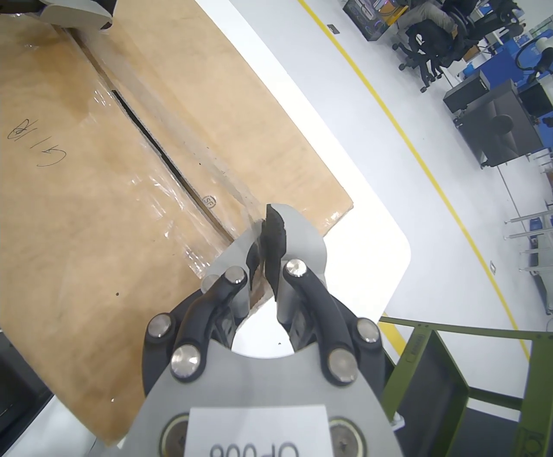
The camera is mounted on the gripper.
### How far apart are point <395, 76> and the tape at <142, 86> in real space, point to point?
2.843 m

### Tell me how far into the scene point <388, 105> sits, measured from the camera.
1.847 m

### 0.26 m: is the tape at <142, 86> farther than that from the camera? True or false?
false

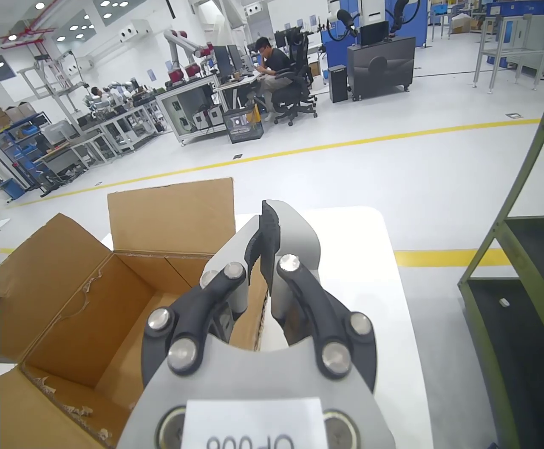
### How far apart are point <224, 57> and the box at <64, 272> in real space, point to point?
3.318 m

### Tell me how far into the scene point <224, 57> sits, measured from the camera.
2.713 m

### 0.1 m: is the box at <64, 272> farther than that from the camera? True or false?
true

